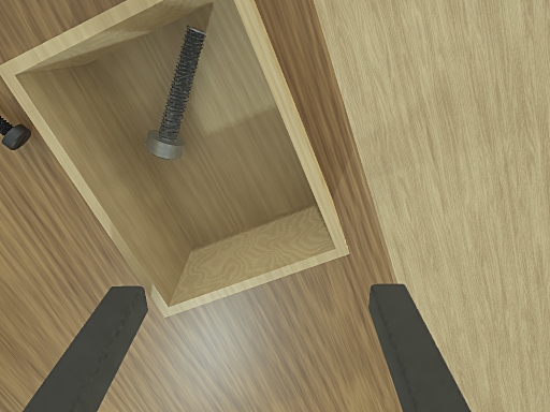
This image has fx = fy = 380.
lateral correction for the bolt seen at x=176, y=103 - left
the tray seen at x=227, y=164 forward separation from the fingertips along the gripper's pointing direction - 0.047 m
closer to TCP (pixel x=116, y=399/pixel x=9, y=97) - pixel x=9, y=97
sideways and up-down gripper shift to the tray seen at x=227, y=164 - 0.015 m left; 0.036 m up
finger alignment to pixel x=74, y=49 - 0.054 m left; 0.084 m up
